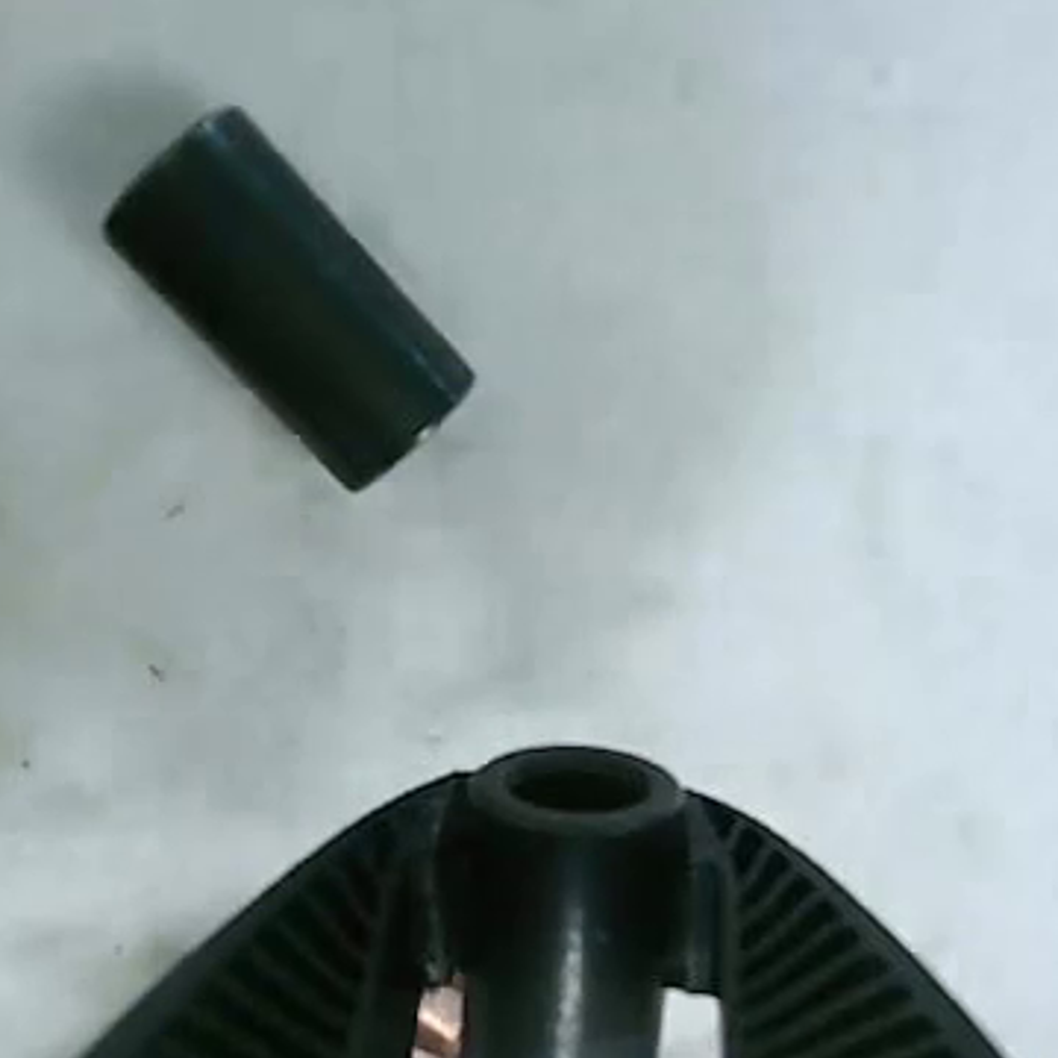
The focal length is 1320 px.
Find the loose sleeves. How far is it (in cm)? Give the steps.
Pixel: (289, 295)
Opposite edges: (225, 357), (355, 239)
Size in pixels = √((355 − 225)² + (357 − 239)²) = 176 px
Actual size ≈ 1.8 cm
Depth = focal length × actual size ÷ size in pixels = 1320 × 1.8 ÷ 176 = 13.5 cm
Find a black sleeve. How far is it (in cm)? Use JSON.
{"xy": [571, 994], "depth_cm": 11.9}
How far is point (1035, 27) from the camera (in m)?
0.150
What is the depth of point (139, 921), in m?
0.159
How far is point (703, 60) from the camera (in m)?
0.143
